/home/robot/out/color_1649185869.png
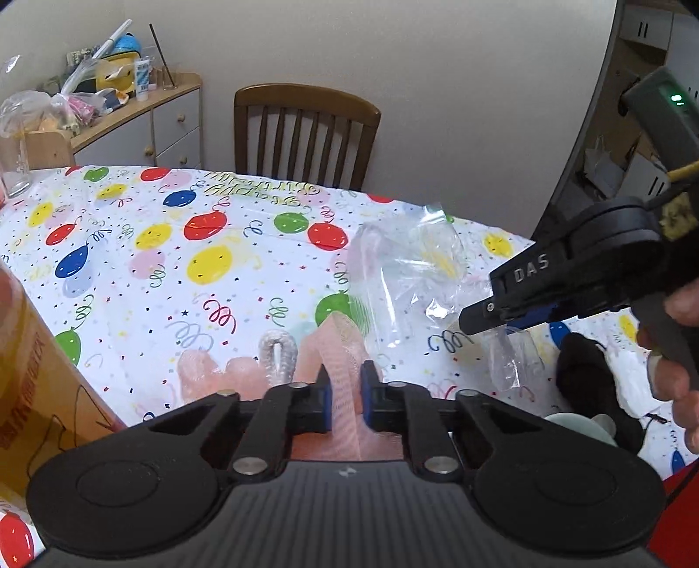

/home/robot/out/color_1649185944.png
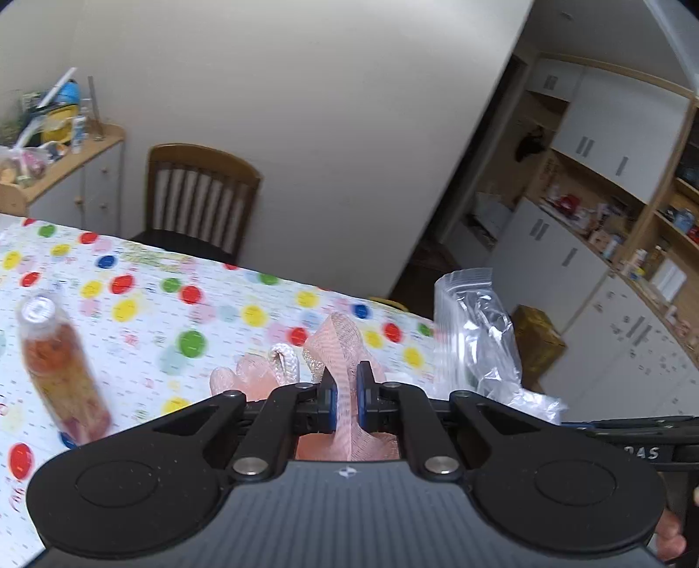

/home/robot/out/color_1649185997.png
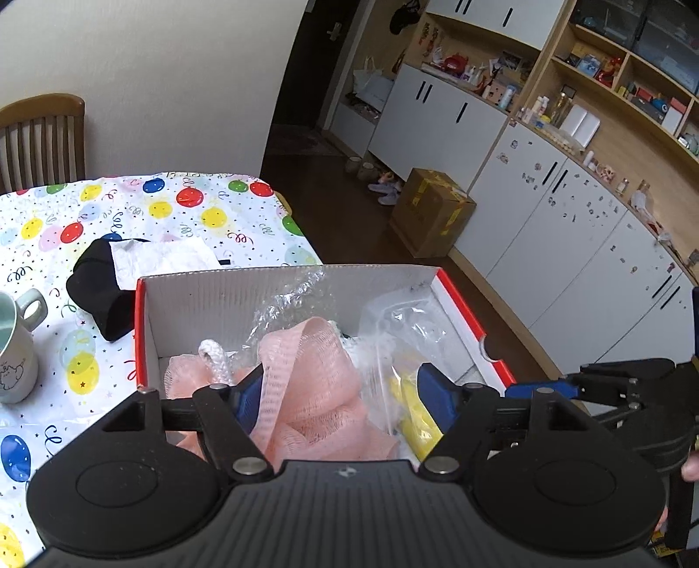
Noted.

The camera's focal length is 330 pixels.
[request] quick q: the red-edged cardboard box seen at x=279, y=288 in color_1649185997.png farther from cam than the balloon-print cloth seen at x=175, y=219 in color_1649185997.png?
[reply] no
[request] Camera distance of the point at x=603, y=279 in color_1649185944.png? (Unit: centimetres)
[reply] approx. 156 cm
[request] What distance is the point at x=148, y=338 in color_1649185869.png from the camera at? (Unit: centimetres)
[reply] approx. 21 cm
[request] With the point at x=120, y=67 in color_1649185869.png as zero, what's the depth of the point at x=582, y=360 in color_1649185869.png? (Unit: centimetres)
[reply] approx. -32 cm
